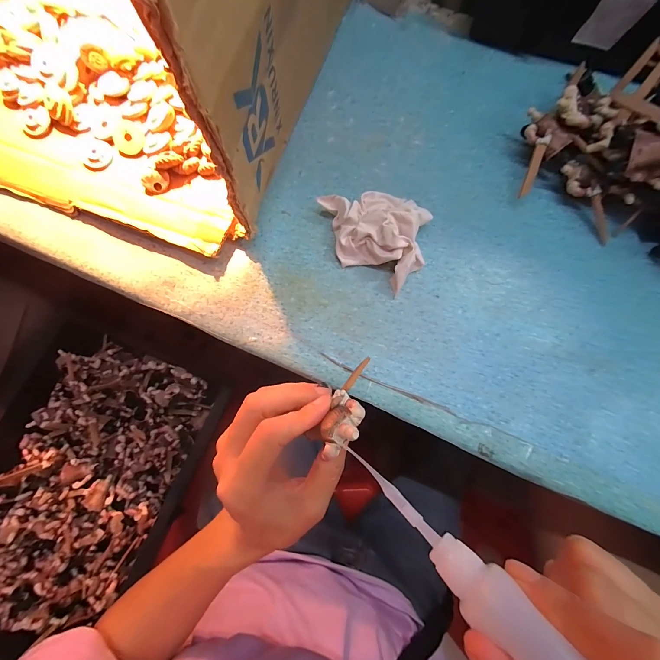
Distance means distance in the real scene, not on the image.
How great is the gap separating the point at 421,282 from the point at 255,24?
20.6 cm

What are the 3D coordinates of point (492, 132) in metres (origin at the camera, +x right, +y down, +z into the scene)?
(0.163, -0.198, 0.301)

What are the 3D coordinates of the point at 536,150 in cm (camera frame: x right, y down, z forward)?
(18.2, -15.8, 26.4)

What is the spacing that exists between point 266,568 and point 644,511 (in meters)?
0.375

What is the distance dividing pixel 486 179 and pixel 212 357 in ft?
3.295

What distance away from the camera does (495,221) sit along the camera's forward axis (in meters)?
0.283

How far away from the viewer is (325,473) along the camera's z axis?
0.180 meters

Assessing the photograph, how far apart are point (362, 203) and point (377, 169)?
5.9 cm

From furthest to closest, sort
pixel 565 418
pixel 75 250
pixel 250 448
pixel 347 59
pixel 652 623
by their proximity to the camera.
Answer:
pixel 347 59 → pixel 75 250 → pixel 565 418 → pixel 250 448 → pixel 652 623

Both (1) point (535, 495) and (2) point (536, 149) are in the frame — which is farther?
(1) point (535, 495)

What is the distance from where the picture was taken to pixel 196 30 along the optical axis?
0.420 ft

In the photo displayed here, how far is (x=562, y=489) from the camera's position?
233 mm

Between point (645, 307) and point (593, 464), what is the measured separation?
14.8 cm

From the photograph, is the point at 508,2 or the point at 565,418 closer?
the point at 565,418

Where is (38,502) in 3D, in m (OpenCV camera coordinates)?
(-0.444, 0.262, 0.458)

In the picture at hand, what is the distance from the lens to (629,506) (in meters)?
0.229

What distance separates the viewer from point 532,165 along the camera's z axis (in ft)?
0.875

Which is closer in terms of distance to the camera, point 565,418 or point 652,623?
point 652,623

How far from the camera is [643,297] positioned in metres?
0.268

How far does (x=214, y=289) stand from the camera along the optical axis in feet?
0.857

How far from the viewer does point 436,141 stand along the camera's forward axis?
0.300m

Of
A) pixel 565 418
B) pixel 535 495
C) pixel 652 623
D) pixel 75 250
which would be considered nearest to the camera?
pixel 652 623

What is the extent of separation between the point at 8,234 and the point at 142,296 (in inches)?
5.61
